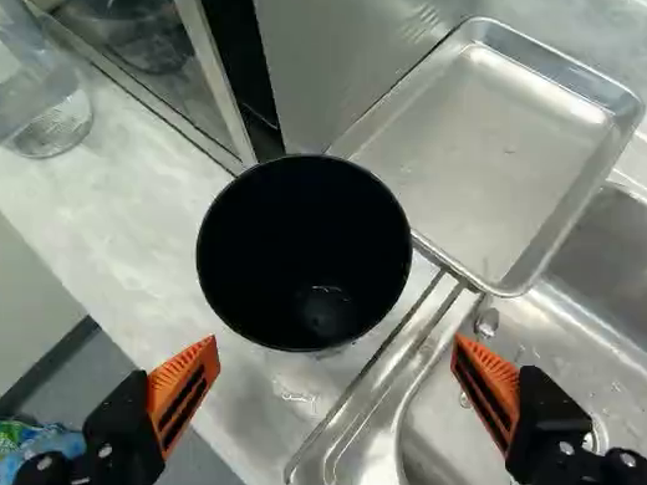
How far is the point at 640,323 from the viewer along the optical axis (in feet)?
1.282

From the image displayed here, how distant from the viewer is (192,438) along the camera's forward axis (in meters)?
0.914

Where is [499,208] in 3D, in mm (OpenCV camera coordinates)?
(185, -35, 312)

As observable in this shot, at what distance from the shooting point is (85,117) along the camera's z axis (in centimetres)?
36.5

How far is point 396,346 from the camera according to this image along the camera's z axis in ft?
0.861

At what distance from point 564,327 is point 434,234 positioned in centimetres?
33.7

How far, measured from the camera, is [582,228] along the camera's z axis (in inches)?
14.77

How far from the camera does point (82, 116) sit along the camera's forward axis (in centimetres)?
36.2

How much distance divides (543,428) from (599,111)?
42.7 centimetres

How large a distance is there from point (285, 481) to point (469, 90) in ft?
1.540

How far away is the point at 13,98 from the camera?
30.3 centimetres

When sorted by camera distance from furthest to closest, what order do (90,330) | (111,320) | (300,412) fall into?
(90,330) → (111,320) → (300,412)

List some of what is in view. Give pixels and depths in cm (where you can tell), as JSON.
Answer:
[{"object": "upright cup", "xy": [302, 253]}, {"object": "shallow metal tray", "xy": [502, 133], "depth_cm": 35.5}]

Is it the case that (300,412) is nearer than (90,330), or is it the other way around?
(300,412)

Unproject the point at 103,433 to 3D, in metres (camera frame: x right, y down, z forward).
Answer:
(-0.077, 0.067, 0.099)

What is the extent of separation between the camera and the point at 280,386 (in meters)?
0.254

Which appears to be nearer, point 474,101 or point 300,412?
point 300,412

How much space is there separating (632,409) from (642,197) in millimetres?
330
